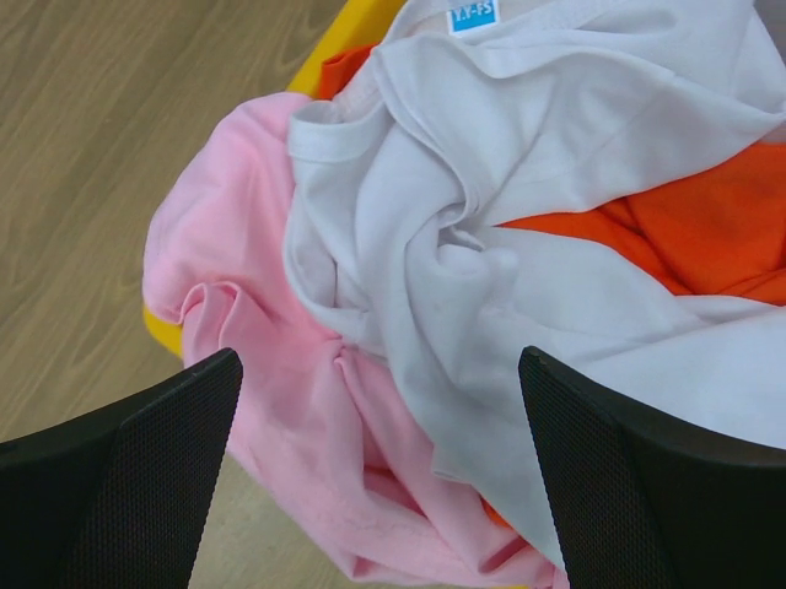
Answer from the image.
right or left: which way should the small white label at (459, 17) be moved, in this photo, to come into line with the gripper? left
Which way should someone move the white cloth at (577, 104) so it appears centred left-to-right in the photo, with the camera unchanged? left
